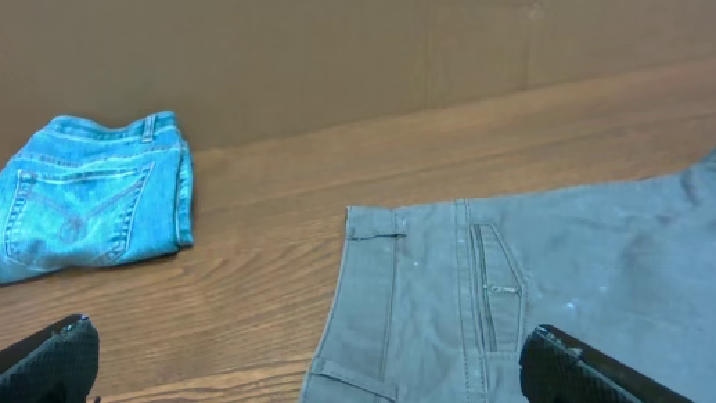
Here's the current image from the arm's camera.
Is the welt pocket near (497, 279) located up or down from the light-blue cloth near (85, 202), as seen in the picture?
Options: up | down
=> down
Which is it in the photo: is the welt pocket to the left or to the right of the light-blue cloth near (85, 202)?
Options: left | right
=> right
